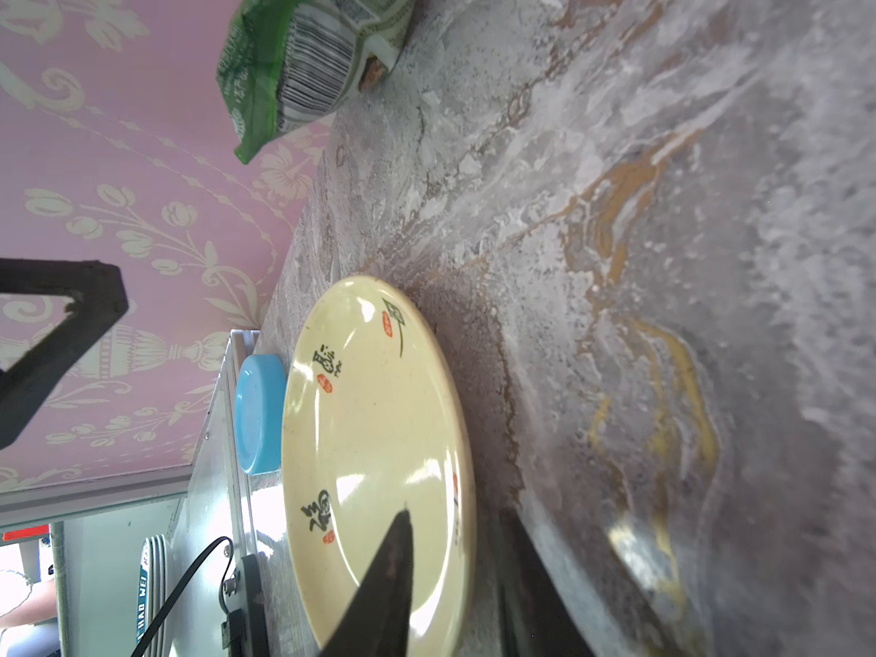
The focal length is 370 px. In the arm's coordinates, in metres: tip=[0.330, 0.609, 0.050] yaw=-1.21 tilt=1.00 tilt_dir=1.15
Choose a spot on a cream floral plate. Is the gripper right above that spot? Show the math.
Cream floral plate: pixel (374, 434)
Spot straight below the gripper: (466, 525)
Error right in the image ≈ -0.078 m
Error up in the image ≈ 0.014 m
Image right, in the arm's axes = (cos(yaw), sin(yaw)) = (cos(-1.21), sin(-1.21)) = (0.353, -0.936)
Image up, in the arm's axes = (-sin(yaw), cos(yaw)) = (0.936, 0.353)
Move = error right × image right + error up × image up = -0.078 × (0.353, -0.936) + 0.014 × (0.936, 0.353) = (-0.014, 0.078) m
Target = tip + move = (0.330, 0.609) + (-0.014, 0.078) = (0.316, 0.687) m
Distance to move = √((-0.014)² + 0.078²) = 0.079 m
Lined up (within 0.02 m)? 0.079 ≥ 0.02, so no
